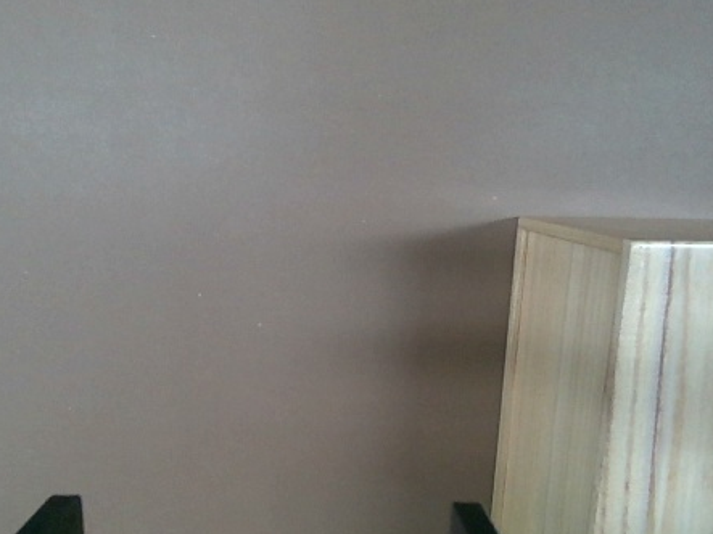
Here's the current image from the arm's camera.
Guess how far the wooden box located at 657,441 is from the lens. Tell me briefly. 17.2 in, roughly.
How distant is the wooden box located at 657,441 from the surface at 535,525? Tell me briefly. ~6.6 in
Estimate depth: the surface at 327,123. Tell me briefly. Maybe 23.4 in.
